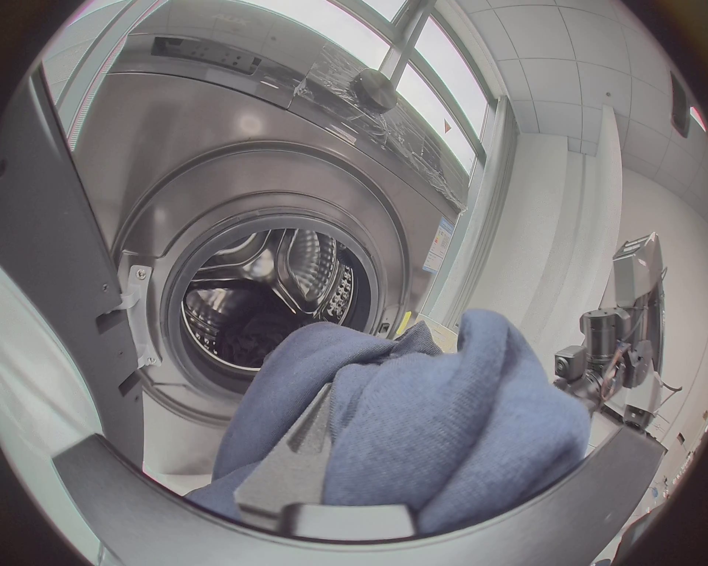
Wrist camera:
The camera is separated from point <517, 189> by 173.1 centimetres.
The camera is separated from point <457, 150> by 142.9 centimetres.
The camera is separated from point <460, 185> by 32.3 centimetres.
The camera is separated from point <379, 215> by 25.8 centimetres.
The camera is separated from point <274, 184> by 17.3 centimetres.
